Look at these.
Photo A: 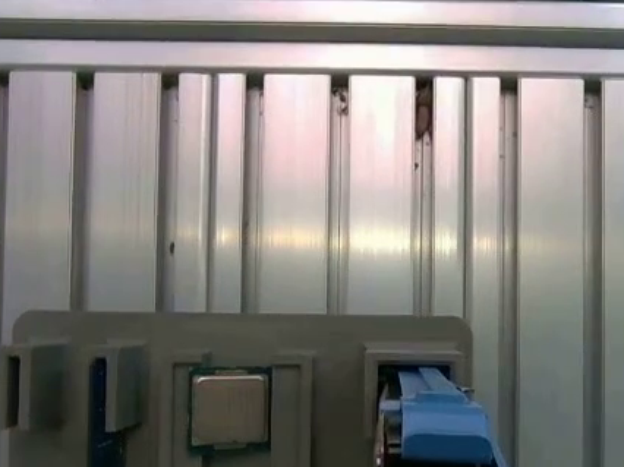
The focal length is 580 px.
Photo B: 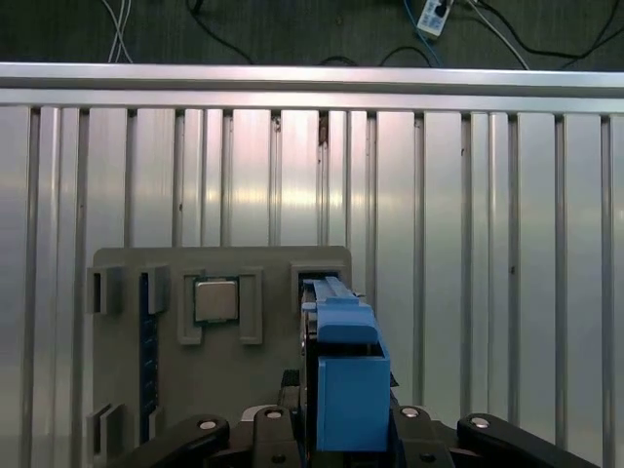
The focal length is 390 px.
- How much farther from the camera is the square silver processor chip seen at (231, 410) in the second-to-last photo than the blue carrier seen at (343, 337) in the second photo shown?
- 136 mm.
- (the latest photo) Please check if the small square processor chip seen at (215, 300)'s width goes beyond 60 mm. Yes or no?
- No.
